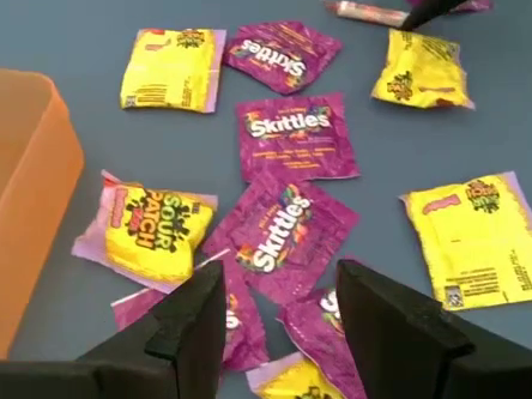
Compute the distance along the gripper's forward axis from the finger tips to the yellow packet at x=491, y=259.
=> approximately 11.8 cm
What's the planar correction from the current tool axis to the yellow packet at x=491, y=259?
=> right by 14.3 cm, down by 5.1 cm
